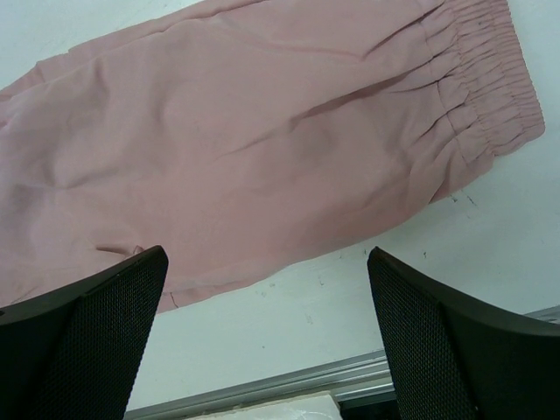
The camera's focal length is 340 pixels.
- Find the gathered waist and give the pixel. Don't guess: give "None" if it isn't shown.
- (481, 71)
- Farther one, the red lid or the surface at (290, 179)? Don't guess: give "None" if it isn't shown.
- None
- In this picture, how far from the camera is the surface at (372, 269)? Don't use digits.
- Fourteen centimetres
